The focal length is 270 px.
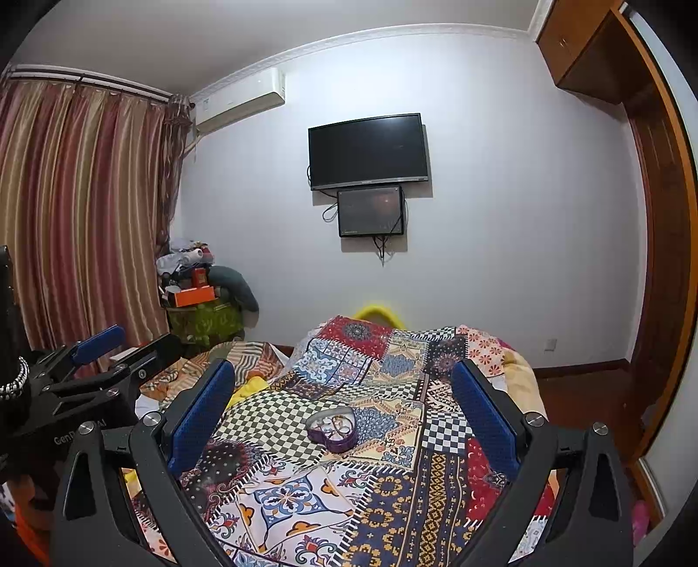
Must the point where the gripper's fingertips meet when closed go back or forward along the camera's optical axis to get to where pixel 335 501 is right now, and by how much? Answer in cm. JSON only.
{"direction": "forward", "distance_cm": 15.5}

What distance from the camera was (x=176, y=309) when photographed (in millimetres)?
1660

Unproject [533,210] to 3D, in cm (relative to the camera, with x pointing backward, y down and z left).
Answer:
(-129.2, -48.0, -119.1)

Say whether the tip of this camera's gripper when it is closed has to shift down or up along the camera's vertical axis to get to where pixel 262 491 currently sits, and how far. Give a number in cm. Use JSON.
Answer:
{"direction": "down", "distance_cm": 26.4}

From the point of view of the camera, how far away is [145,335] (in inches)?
63.36

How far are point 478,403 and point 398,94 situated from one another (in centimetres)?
189.0

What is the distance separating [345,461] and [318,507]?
0.370 feet

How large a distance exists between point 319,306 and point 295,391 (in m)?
1.243

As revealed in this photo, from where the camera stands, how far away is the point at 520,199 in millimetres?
1311

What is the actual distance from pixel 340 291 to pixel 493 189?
3.915 ft

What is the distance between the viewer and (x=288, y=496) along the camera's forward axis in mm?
288

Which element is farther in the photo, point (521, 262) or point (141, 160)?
point (141, 160)

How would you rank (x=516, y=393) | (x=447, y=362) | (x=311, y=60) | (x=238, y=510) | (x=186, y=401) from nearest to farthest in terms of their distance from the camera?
1. (x=186, y=401)
2. (x=238, y=510)
3. (x=516, y=393)
4. (x=447, y=362)
5. (x=311, y=60)

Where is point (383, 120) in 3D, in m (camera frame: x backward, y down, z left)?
(-1.418, -1.037, -0.270)

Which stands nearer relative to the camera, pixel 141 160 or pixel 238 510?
pixel 238 510

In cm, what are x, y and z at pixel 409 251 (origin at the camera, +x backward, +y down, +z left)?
(-160.2, -22.6, -42.4)

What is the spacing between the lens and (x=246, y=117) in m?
1.778

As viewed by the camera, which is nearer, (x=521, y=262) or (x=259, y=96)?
(x=521, y=262)

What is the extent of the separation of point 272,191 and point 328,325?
1226 mm

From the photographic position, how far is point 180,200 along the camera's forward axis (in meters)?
2.118

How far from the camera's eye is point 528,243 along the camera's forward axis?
1345 millimetres

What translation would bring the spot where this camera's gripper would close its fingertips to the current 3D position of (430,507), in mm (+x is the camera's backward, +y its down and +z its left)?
(-126, 256, -119)

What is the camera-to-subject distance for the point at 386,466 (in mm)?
354

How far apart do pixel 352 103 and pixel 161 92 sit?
182.1 cm

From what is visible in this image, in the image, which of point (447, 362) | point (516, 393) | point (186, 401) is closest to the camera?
point (186, 401)

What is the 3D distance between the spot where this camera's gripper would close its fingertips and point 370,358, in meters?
0.781

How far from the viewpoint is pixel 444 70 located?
126.5cm
